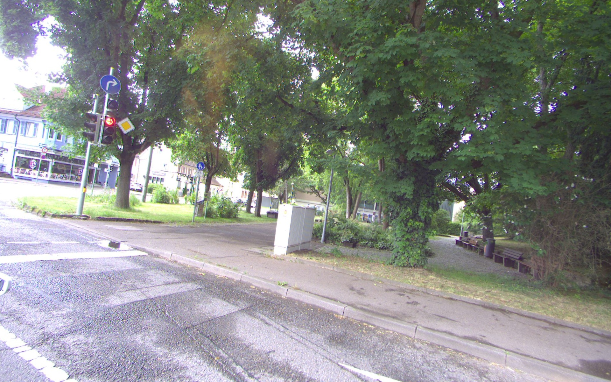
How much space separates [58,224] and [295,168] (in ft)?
68.3

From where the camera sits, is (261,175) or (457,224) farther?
(457,224)

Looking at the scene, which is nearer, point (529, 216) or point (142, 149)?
point (529, 216)

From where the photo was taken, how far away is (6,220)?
8505 millimetres

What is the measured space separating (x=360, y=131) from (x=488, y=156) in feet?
9.92

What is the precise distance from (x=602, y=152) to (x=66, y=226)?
1536 cm

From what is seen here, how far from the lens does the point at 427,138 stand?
6.19 m

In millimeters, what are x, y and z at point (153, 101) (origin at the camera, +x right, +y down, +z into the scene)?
(-5744, -3541, 11763)

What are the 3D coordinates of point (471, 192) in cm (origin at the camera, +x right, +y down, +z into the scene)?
(1530, -61, 2918)

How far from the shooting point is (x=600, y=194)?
27.7ft

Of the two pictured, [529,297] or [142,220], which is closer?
[529,297]

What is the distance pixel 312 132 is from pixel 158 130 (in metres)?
8.96

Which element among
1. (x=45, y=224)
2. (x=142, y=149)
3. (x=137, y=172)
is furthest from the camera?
(x=137, y=172)

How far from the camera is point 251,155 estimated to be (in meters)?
22.6

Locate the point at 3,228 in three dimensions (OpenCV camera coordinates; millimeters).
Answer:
(-7150, 647, 7409)

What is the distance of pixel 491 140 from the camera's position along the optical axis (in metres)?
5.98

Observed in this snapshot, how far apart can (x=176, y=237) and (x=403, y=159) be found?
6993 millimetres

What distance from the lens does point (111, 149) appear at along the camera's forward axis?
46.1 feet

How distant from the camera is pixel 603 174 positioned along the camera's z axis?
854 centimetres

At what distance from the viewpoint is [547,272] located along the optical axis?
25.9 feet

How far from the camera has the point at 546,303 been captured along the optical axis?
20.8ft

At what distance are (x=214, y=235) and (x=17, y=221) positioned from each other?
18.1ft

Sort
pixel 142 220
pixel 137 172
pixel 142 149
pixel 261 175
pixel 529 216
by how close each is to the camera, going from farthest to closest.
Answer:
pixel 137 172, pixel 261 175, pixel 142 149, pixel 142 220, pixel 529 216
